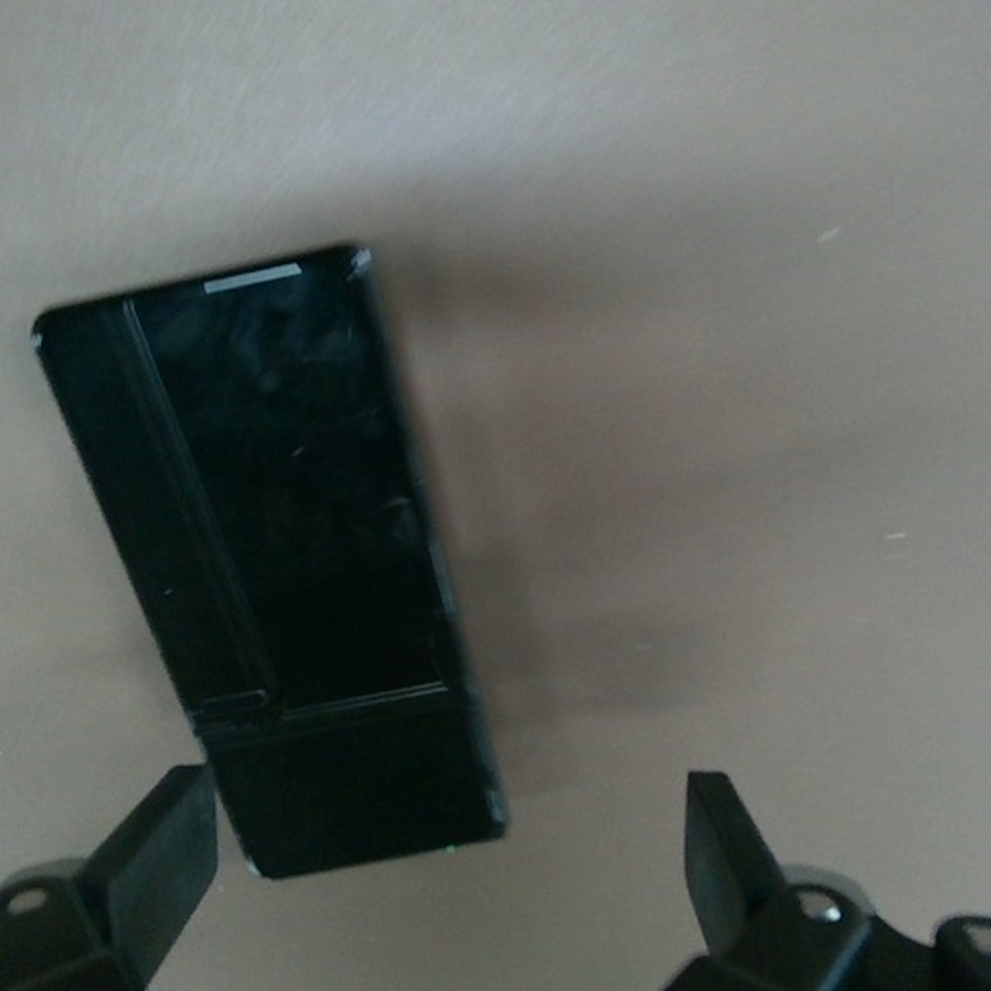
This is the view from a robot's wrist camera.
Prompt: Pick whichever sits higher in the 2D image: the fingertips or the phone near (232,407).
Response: The phone near (232,407) is higher in the 2D image.

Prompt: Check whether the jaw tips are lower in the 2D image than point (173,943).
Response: No.

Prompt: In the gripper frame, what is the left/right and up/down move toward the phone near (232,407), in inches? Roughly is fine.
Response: Needs 2 inches to the left and 3 inches up to point at the phone near (232,407).

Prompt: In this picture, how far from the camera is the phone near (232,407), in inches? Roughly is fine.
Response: 6 inches, roughly.

